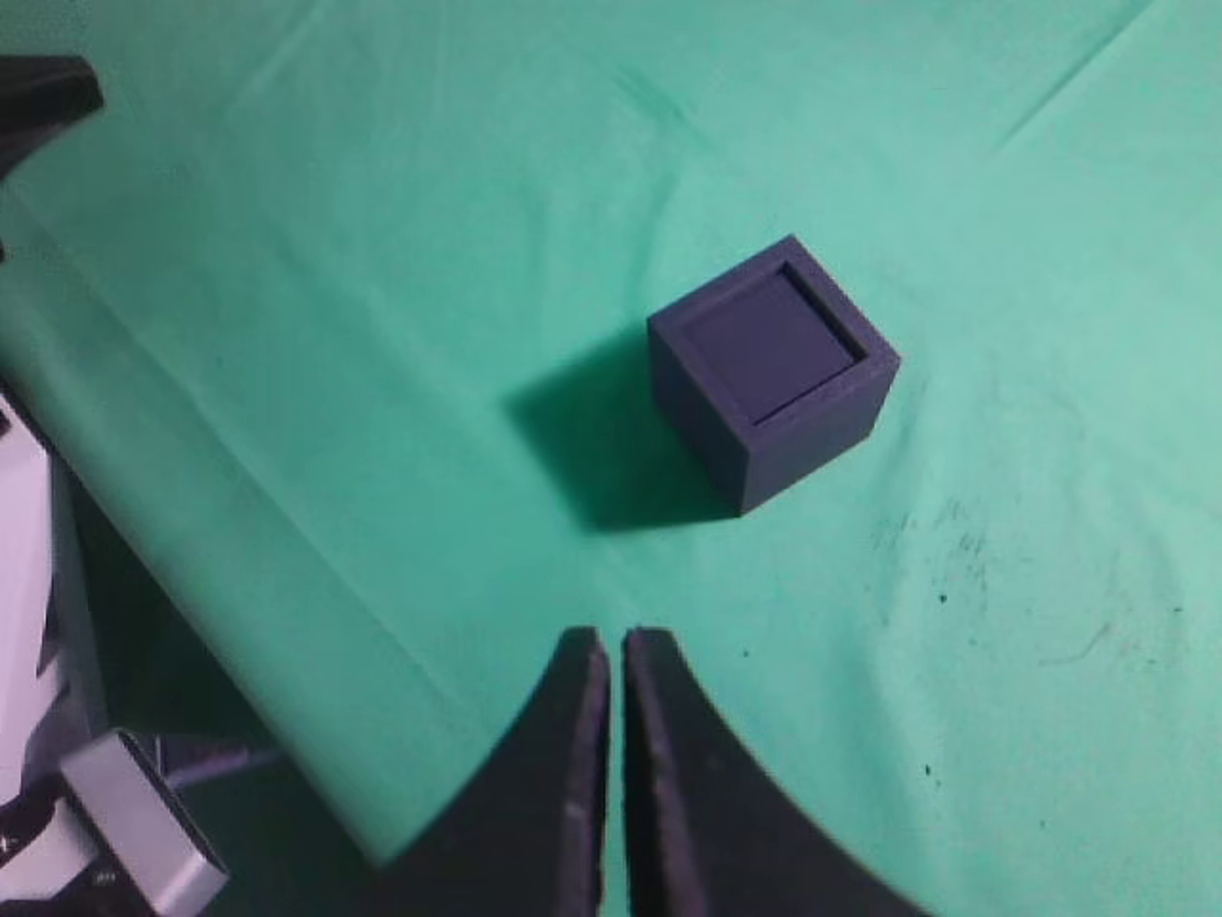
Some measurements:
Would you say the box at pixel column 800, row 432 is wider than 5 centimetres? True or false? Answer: True.
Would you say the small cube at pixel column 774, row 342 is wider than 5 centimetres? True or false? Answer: True.
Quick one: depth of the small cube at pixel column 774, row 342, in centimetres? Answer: 42.5 centimetres.
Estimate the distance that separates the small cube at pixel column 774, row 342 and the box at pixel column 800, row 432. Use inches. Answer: 1.7 inches.
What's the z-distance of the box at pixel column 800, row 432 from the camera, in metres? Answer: 0.417 metres.
